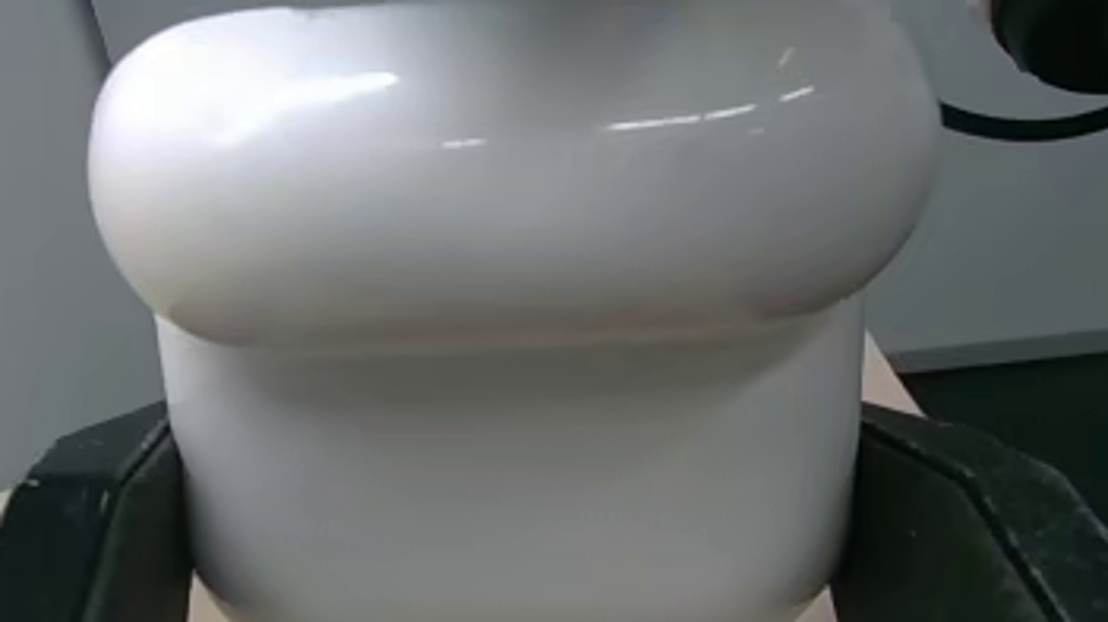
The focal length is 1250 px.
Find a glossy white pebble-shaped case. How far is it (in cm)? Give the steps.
Location: (516, 361)
Endpoints: (164, 356), (860, 308)
Apparent size = sqrt((860 - 164)**2 + (356 - 308)**2) = 698 px
Actual size ~ 4.6 cm
Distance from the camera = focal length * actual size / apparent size = 1250 * 4.6 / 698 = 8.2 cm
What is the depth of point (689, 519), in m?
0.084
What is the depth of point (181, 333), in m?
0.082
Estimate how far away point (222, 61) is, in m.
0.073
